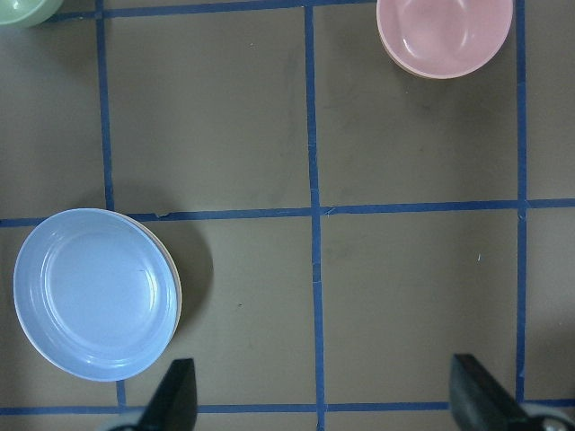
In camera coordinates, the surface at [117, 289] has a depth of 50 cm.
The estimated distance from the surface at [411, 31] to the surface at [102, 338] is 51 cm.
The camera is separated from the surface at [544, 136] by 48 cm.
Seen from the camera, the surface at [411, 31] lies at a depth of 47 cm.
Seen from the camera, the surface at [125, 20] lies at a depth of 49 cm.
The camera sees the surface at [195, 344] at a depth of 51 cm.
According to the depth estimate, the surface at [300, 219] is 50 cm from the camera.
